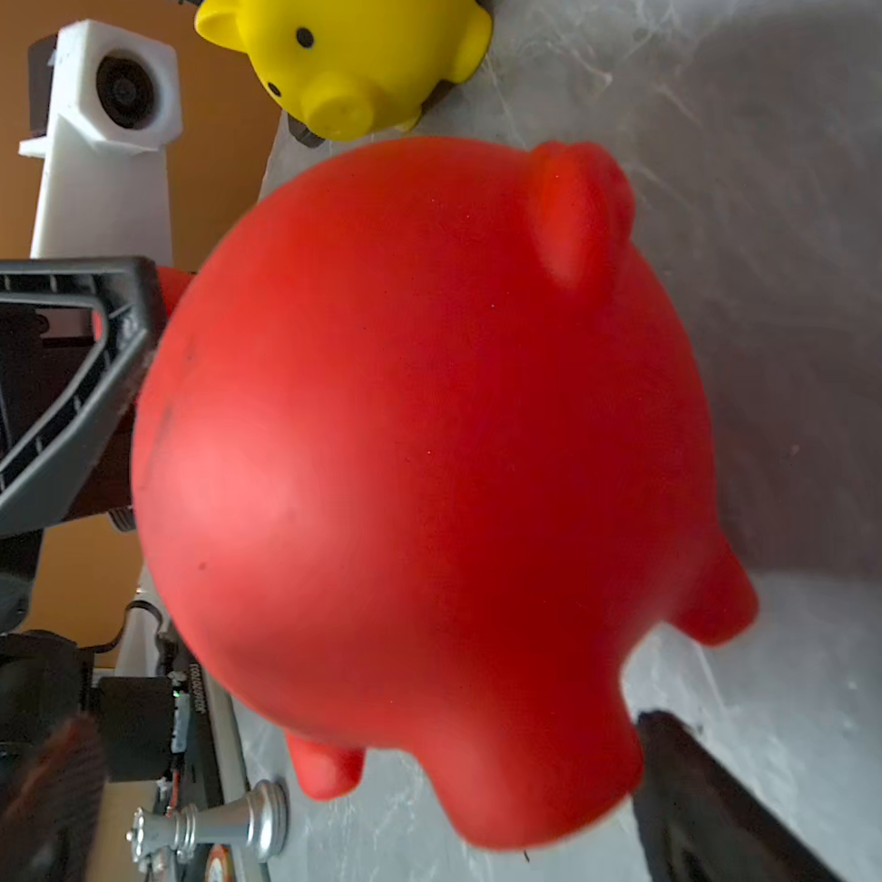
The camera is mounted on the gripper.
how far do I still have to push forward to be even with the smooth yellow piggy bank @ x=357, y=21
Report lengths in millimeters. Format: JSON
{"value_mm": 212}

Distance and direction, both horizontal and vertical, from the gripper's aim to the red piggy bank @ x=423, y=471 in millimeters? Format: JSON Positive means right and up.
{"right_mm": 6, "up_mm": 48}

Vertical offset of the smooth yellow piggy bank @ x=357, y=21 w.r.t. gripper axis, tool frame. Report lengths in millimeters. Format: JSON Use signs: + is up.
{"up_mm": 105}

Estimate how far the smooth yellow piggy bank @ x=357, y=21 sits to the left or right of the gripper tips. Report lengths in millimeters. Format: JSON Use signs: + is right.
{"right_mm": -5}

